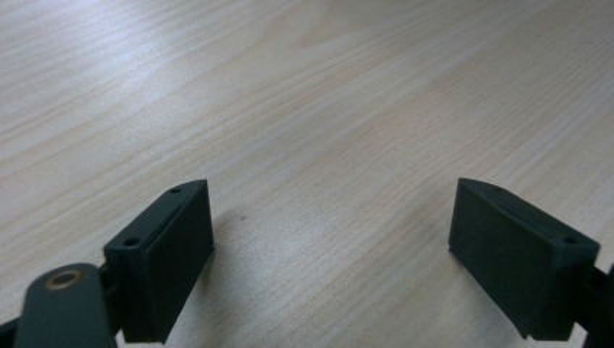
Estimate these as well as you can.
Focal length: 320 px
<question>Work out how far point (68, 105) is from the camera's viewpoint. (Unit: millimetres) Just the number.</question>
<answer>134</answer>
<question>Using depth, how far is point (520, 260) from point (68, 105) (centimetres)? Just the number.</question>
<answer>17.0</answer>
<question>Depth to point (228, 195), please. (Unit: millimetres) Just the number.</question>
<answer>114</answer>
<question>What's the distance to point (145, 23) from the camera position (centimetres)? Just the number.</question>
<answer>16.0</answer>
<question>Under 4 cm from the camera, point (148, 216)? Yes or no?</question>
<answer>no</answer>
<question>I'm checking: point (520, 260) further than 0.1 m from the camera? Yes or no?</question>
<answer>no</answer>
